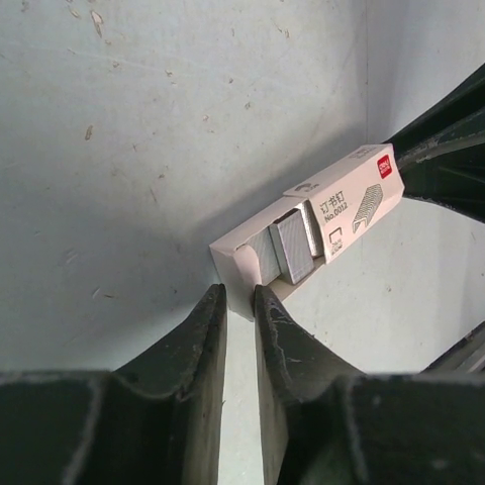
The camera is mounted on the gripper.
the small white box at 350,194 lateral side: right
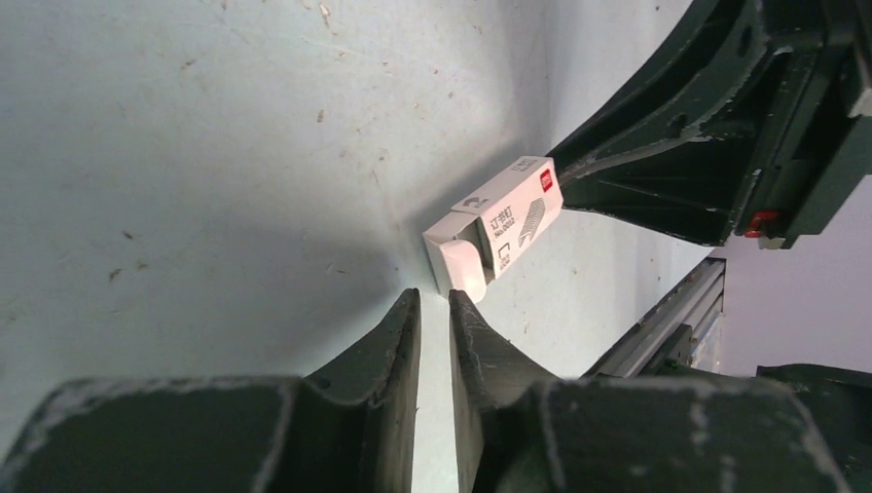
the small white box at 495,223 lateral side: right
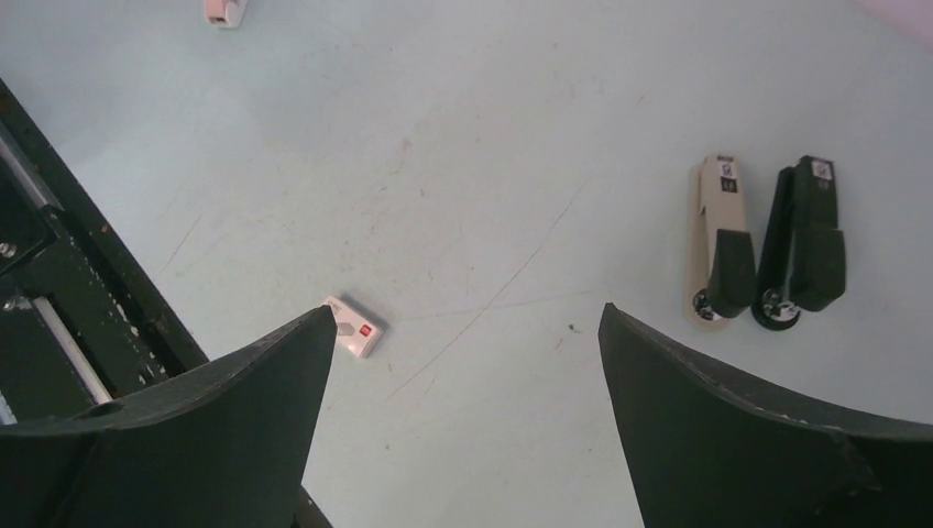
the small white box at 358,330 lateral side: left
